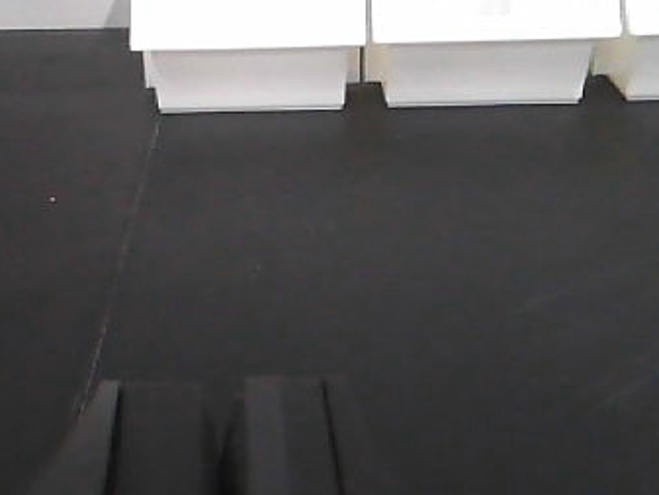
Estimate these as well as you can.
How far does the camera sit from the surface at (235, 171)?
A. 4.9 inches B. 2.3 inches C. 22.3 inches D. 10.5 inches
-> C
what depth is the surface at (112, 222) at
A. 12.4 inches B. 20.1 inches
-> B
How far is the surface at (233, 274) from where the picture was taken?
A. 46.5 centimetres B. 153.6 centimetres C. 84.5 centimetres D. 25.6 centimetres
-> A
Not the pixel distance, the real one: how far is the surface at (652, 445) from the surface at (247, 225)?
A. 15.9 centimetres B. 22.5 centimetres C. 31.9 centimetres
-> B
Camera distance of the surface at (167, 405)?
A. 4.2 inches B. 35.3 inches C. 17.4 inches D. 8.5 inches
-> A
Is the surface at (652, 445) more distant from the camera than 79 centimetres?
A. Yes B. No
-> B
